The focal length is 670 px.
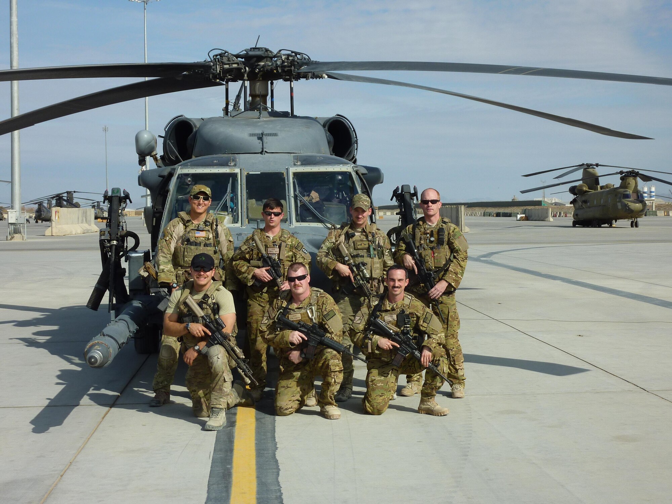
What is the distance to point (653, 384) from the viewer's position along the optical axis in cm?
583

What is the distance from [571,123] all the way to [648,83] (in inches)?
30.6

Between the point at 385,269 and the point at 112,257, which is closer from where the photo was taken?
the point at 385,269

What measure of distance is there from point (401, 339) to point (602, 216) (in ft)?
107

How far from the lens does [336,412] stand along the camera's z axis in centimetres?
504

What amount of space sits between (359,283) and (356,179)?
177 centimetres

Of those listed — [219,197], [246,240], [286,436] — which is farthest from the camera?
[219,197]

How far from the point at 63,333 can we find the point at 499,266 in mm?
10924

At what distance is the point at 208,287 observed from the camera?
16.9ft

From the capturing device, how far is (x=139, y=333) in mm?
6641

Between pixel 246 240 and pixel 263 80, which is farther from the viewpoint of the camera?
pixel 263 80

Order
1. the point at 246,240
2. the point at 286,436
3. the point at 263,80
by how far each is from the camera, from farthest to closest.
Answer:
the point at 263,80 > the point at 246,240 > the point at 286,436

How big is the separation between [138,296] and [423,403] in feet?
9.23

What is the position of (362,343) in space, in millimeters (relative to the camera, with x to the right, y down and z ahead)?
(207, 706, 5156)

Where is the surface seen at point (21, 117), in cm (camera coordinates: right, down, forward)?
(-303, -130, 643)

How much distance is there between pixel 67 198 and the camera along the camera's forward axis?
151 ft

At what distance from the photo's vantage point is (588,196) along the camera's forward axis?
3584 cm

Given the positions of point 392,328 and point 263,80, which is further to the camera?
point 263,80

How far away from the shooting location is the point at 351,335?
5.31m

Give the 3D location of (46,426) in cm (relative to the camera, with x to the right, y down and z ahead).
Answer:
(-211, 127, 486)

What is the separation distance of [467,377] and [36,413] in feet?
12.2

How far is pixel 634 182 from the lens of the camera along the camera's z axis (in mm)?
32500

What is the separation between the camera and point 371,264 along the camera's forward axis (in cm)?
573
